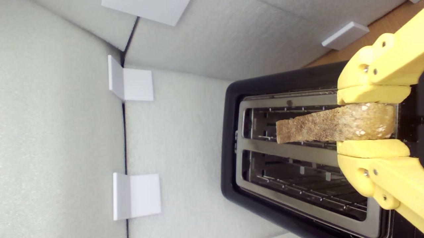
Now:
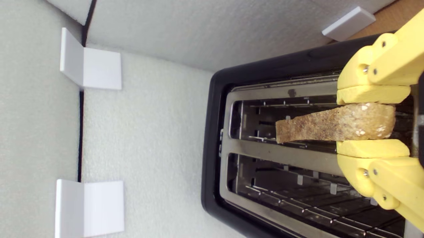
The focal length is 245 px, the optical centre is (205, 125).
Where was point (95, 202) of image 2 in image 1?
[139, 190]
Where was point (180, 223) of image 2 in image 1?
[205, 208]
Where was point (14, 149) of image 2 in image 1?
[85, 151]
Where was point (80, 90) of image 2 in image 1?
[122, 102]
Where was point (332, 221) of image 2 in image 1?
[321, 199]
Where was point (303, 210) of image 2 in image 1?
[301, 192]
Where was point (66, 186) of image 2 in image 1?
[119, 177]
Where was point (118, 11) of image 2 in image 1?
[150, 39]
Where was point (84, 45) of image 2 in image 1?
[123, 66]
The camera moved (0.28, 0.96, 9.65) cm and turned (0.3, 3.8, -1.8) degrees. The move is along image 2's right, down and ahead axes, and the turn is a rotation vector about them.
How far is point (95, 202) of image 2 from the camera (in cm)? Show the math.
Same point in image 1: (139, 190)
Lens distortion: small
Without the rotation = (139, 190) rotated by (-0.3, -3.8, 1.8) degrees = (119, 190)
Disparity in x = 119 - 95 = 24 px
Pixels from centre = 119 - 205 = -86 px
Depth = (focal length * move right - pixels from centre * move ahead) / disparity = (245 * 0.28 - (-86) * 9.65) / 24 = (68.6 - (-829.9)) / 24 = 898.5 / 24 = 37.4 cm
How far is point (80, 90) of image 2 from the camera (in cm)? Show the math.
Same point in image 1: (122, 102)
Lens distortion: small
Without the rotation = (122, 102) rotated by (-0.3, -3.8, 1.8) degrees = (104, 100)
Disparity in x = 104 - 80 = 24 px
Pixels from centre = 104 - 205 = -101 px
Depth = (focal length * move right - pixels from centre * move ahead) / disparity = (245 * 0.28 - (-101) * 9.65) / 24 = (68.6 - (-974.65)) / 24 = 1043.25 / 24 = 43.5 cm
